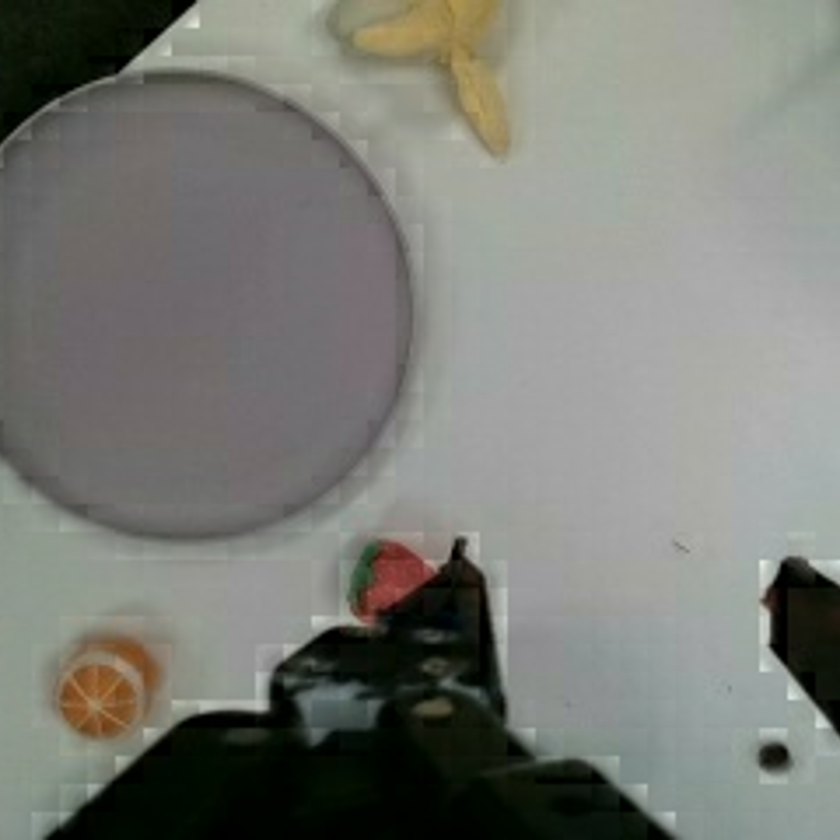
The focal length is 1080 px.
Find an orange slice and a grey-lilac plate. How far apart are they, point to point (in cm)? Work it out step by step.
Orange slice: at (103, 687), depth ≈ 56.5 cm
Grey-lilac plate: at (180, 302), depth ≈ 56.4 cm
Offset across the image ≈ 20.5 cm
Depth offset = 56.5 − 56.4 = 0.1 cm
Total distance = √(offset across the image² + depth offset²) = √(20.5² + 0.1²) = 20.5 cm
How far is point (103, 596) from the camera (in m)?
0.574
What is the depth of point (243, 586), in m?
0.577
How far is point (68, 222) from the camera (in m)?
0.553
